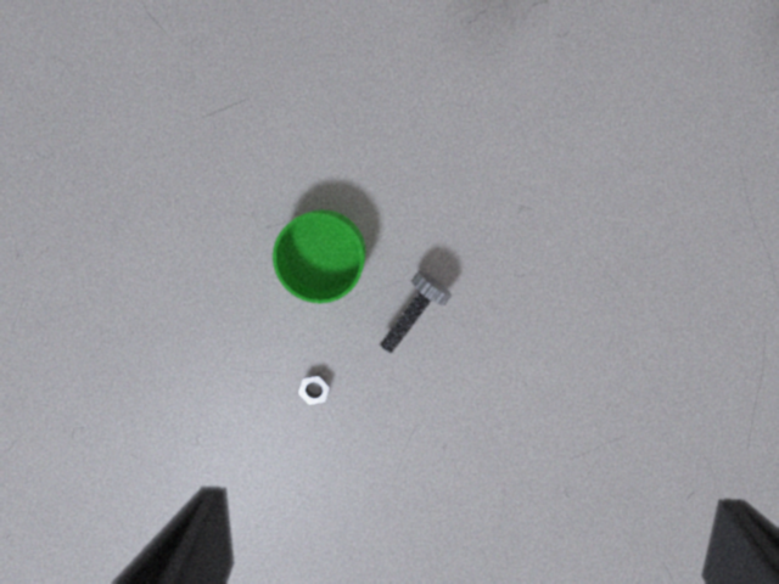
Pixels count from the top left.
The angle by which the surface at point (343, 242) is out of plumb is 90°.
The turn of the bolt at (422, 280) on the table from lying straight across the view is 55°.
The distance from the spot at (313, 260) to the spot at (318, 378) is 0.042 meters.
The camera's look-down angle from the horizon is 75°.
